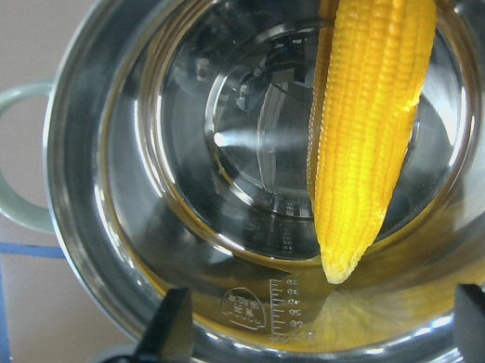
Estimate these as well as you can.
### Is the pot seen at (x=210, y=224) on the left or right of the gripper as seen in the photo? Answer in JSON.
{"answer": "left"}

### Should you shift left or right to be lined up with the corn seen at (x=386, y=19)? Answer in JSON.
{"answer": "right"}

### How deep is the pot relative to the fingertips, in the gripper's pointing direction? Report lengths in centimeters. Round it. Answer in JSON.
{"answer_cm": 10}

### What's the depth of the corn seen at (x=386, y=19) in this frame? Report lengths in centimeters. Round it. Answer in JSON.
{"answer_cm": 19}

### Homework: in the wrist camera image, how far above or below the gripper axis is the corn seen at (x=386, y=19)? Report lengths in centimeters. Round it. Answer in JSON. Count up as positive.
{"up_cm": 11}

